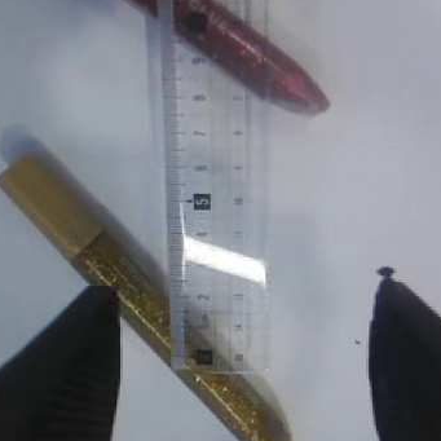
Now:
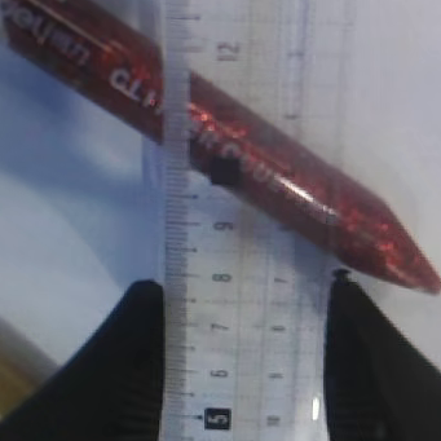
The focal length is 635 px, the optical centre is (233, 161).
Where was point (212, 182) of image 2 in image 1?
[189, 39]
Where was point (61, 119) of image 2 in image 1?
[90, 2]
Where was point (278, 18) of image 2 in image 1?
out of view
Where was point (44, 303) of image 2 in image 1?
[76, 138]
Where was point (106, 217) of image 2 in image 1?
[119, 74]
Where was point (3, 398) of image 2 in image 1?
[48, 199]
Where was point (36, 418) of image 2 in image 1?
on the gripper
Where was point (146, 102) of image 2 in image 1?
out of view
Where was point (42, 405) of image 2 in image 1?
on the gripper
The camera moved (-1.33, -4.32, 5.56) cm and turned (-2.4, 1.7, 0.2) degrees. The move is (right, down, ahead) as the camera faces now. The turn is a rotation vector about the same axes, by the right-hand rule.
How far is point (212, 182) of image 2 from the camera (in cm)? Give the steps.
In image 1: (189, 39)
Lens distortion: small
Corrected for the turn = (189, 39) rotated by (2.4, -1.7, -0.2) degrees = (169, 11)
Parallax in y = 11 − 182 = -171 px
Pixels from centre = 11 − 161 = -150 px
Depth = (focal length × move down − pixels from centre × move ahead) / parallax = (635 × (-4.32) − (-150) × 5.56) / (-171) = (-2743.2 − (-834)) / (-171) = -1909.2 / (-171) = 11.2 cm
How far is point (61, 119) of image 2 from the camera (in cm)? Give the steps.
In image 1: (90, 2)
Lens distortion: small
Corrected for the turn = (90, 2) rotated by (2.4, -1.7, -0.2) degrees = (68, -27)
Parallax in y = -27 − 119 = -146 px
Pixels from centre = -27 − 161 = -188 px
Depth = (focal length × move down − pixels from centre × move ahead) / parallax = (635 × (-4.32) − (-188) × 5.56) / (-146) = (-2743.2 − (-1045.28)) / (-146) = -1697.92 / (-146) = 11.6 cm
